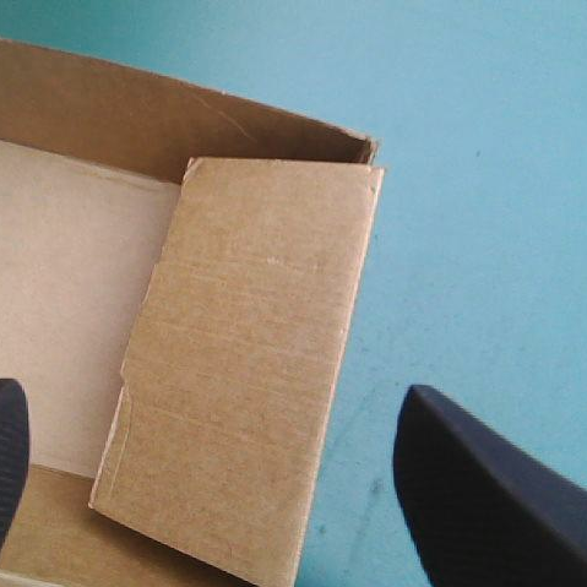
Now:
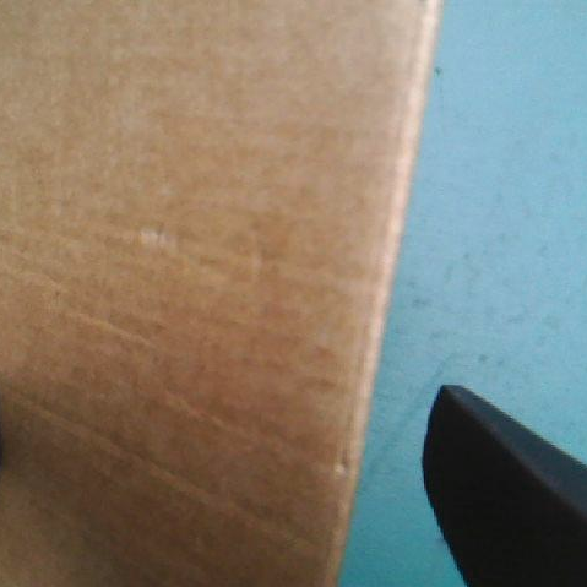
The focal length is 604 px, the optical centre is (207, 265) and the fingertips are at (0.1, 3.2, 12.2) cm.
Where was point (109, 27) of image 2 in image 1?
[262, 189]
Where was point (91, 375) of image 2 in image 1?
[237, 315]
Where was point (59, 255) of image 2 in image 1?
[225, 269]
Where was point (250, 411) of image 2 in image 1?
[310, 317]
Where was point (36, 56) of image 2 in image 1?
[225, 196]
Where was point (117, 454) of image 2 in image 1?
[247, 344]
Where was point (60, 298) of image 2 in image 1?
[224, 286]
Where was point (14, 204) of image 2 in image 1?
[204, 250]
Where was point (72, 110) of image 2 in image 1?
[241, 216]
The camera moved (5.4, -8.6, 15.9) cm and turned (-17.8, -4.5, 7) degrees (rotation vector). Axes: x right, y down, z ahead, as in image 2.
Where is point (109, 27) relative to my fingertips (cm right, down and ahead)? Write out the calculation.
Match in image 1: (262, 189)
Lens distortion: small
Corrected for the turn = (262, 189) rotated by (17.8, 4.5, -7) degrees = (295, -28)
Parallax in x = 295 - 109 = 186 px
Pixels from centre = 295 - 207 = 88 px
Depth = (focal length * move right - pixels from centre * move ahead) / parallax = (604 * 5.4 - 88 * 15.9) / 186 = (3261.6 - 1399.2) / 186 = 1862.4 / 186 = 10.0 cm
Right of the camera = (x - centre x) * depth / focal length = (109 - 207) * 10.0 / 604 = -1.6 cm
Down from the camera = (y - centre y) * depth / focal length = (27 - 265) * 10.0 / 604 = -3.9 cm
From the fingertips = (right, down, depth) - fingertips = (-1.6, -3.9, 10.0) - (0.1, 3.2, 12.2) = (-1.7, -7.1, -2.2) cm
Between the fingers? no
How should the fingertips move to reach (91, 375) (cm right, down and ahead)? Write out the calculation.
Match in image 1: (237, 315)
Lens distortion: small
Corrected for the turn = (237, 315) rotated by (17.8, 4.5, -7) degrees = (281, 118)
Parallax in y = 118 - 375 = -257 px
Pixels from centre = 118 - 265 = -147 px
Depth = (focal length * move down - pixels from centre * move ahead) / parallax = (604 * (-8.6) - (-147) * 15.9) / (-257) = (-5194.4 - (-2337.3)) / (-257) = -2857.1 / (-257) = 11.1 cm
Right of the camera = (x - centre x) * depth / focal length = (91 - 207) * 11.1 / 604 = -2.1 cm
Down from the camera = (y - centre y) * depth / focal length = (375 - 265) * 11.1 / 604 = 2.0 cm
From the fingertips = (right, down, depth) - fingertips = (-2.1, 2.0, 11.1) - (0.1, 3.2, 12.2) = (-2.2, -1.2, -1.1) cm
Between the fingers? maybe
